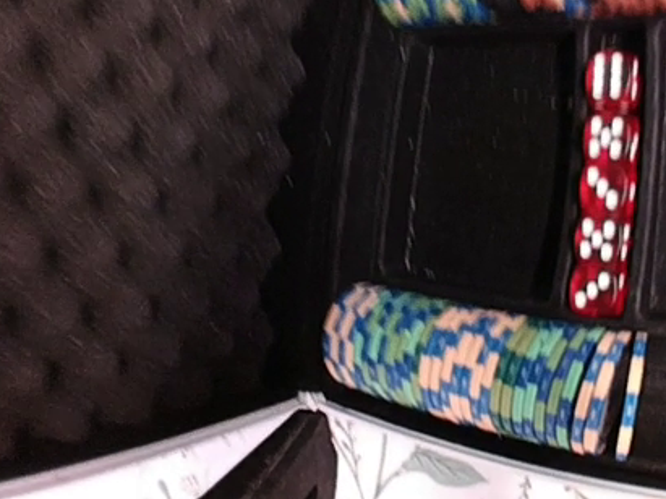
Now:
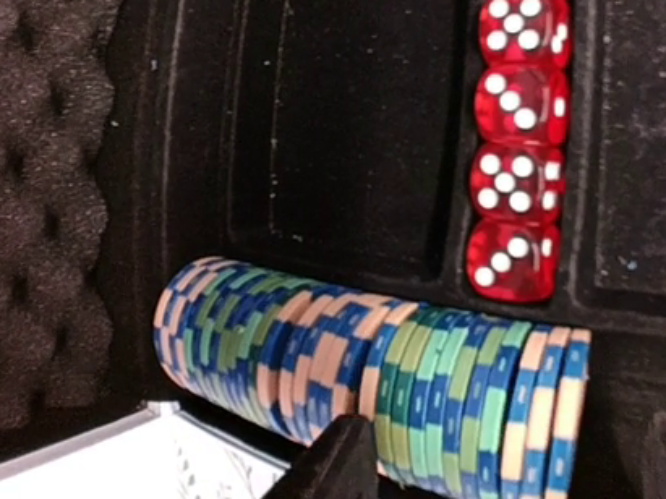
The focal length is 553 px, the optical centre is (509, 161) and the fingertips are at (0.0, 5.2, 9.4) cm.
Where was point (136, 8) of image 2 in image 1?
[311, 95]
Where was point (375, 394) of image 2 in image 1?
[495, 368]
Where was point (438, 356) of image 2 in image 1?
[541, 345]
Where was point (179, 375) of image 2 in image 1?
[341, 369]
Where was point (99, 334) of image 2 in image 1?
[264, 339]
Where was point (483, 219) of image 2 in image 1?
[581, 264]
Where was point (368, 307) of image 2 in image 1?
[495, 317]
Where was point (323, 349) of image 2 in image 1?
[465, 343]
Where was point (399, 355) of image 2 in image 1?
[514, 344]
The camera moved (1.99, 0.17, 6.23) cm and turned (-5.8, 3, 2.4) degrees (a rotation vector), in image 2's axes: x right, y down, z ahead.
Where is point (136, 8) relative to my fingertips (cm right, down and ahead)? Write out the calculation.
Same point in image 1: (311, 95)
Lens distortion: too large to triangulate
Depth by eye: about 12.8 cm
Right of the camera: about -10.5 cm
Down from the camera: about -4.3 cm
From the fingertips = (right, down, depth) - fingertips = (-10.5, -4.3, 12.8) - (0.0, 5.2, 9.4) = (-10.5, -9.5, 3.4) cm
Between the fingers? no
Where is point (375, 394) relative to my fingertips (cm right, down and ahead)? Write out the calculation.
Same point in image 1: (495, 368)
Lens distortion: too large to triangulate
Depth by eye: about 9.6 cm
Right of the camera: about -2.5 cm
Down from the camera: about 4.4 cm
From the fingertips = (right, down, depth) - fingertips = (-2.5, 4.4, 9.6) - (0.0, 5.2, 9.4) = (-2.5, -0.8, 0.2) cm
Between the fingers? maybe
